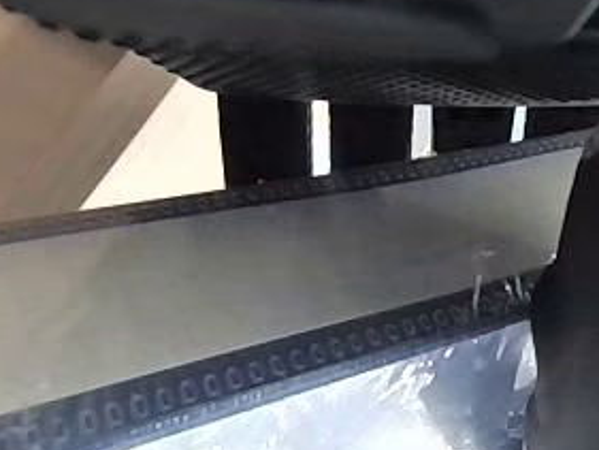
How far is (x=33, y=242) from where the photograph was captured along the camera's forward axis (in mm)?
87

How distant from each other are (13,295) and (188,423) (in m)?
0.027

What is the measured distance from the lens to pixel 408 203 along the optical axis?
9.0 cm

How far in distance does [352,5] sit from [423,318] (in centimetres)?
4.0

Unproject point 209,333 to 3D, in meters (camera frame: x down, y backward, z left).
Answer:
(0.013, -0.076, 0.010)

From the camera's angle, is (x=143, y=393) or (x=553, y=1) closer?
(x=553, y=1)

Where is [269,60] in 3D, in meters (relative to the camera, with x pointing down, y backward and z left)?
(-0.017, -0.068, 0.003)

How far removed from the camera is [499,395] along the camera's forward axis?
79 mm

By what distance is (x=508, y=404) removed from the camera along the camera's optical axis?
0.081 metres

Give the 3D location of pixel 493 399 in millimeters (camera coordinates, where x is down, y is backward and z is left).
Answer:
(23, -80, -25)

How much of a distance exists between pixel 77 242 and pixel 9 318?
0.012 m

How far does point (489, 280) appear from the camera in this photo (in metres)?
0.080

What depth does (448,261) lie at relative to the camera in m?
0.083

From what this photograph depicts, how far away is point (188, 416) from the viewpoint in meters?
0.069

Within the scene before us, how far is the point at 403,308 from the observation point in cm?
7.8

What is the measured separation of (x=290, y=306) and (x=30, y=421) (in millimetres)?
29

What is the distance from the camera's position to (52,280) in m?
0.082

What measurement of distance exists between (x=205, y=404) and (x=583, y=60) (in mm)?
52
